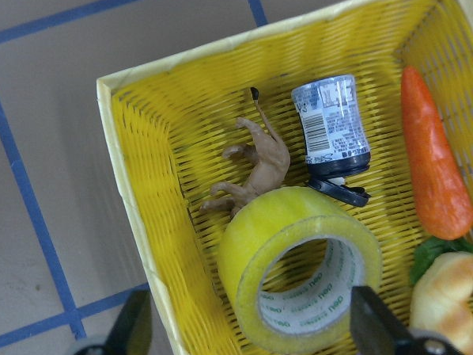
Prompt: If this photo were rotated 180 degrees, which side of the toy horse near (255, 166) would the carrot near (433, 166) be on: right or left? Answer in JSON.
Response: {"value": "left"}

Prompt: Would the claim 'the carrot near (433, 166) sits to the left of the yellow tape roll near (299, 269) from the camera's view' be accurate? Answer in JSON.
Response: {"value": "no"}

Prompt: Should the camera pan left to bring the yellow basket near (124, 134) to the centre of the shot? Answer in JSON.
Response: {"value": "yes"}

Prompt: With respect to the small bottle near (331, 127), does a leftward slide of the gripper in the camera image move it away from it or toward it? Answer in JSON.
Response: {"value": "away from it"}

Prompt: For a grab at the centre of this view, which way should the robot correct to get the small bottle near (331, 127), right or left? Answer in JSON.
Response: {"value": "right"}

